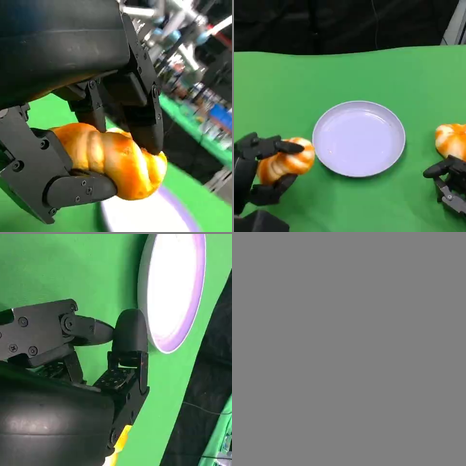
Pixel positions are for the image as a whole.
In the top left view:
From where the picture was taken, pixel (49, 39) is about 6.3 centimetres away.
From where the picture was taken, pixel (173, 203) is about 34.9 centimetres away.
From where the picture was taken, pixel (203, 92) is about 235.0 centimetres away.
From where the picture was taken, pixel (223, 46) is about 483.8 centimetres away.
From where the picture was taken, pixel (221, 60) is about 225.9 centimetres away.
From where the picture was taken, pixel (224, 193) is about 112.7 centimetres away.
